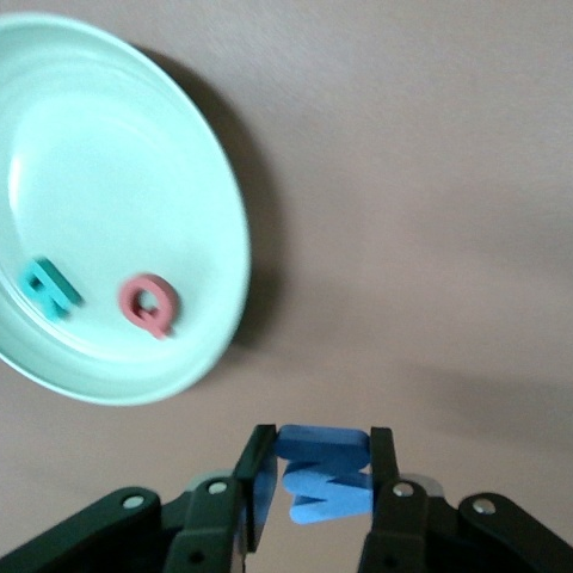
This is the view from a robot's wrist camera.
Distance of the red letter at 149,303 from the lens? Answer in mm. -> About 265 millimeters.
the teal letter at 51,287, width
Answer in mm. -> About 35 millimeters.
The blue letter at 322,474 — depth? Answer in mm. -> About 156 millimeters.
